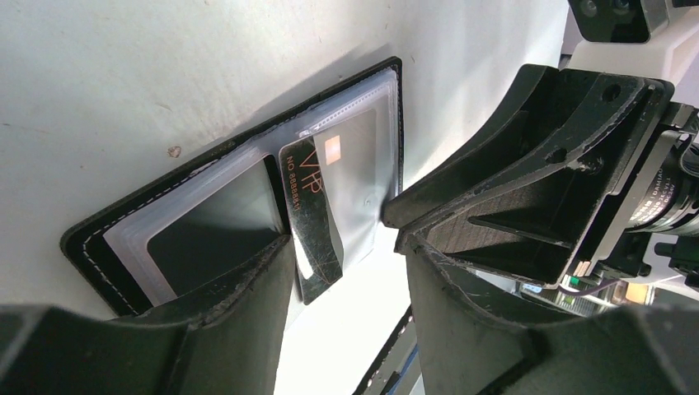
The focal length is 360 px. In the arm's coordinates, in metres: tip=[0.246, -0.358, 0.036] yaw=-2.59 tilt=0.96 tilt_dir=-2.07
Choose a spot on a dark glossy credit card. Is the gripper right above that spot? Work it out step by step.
Dark glossy credit card: at (311, 222)
Going straight down, the gripper lands at: (317, 228)
Error right in the picture ≈ -0.003 m
Error up in the picture ≈ 0.004 m
Picture right, in the arm's axes = (cos(yaw), sin(yaw)) = (cos(-2.59), sin(-2.59)) = (-0.852, -0.524)
Picture up, in the arm's axes = (-sin(yaw), cos(yaw)) = (0.524, -0.852)
Move = error right × picture right + error up × picture up = -0.003 × (-0.852, -0.524) + 0.004 × (0.524, -0.852) = (0.005, -0.002) m
New position = tip + move = (0.246, -0.358) + (0.005, -0.002) = (0.251, -0.360) m
Distance to move = √(0.005² + (-0.002)²) = 0.005 m
Lined up (within 0.02 m)? 0.005 < 0.02, so yes
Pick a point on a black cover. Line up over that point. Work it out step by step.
Black cover: at (90, 247)
Going straight down, the gripper lands at: (317, 228)
Error right in the picture ≈ -0.080 m
Error up in the picture ≈ 0.029 m (measured parallel to the ground, though from here the point appears below the landing spot)
Picture right, in the arm's axes = (cos(yaw), sin(yaw)) = (cos(-2.59), sin(-2.59)) = (-0.852, -0.524)
Picture up, in the arm's axes = (-sin(yaw), cos(yaw)) = (0.524, -0.852)
Move = error right × picture right + error up × picture up = -0.080 × (-0.852, -0.524) + 0.029 × (0.524, -0.852) = (0.083, 0.017) m
New position = tip + move = (0.246, -0.358) + (0.083, 0.017) = (0.329, -0.341) m
Distance to move = √(0.083² + 0.017²) = 0.085 m
Already lined up (within 0.02 m)? 0.085 ≥ 0.02, so no
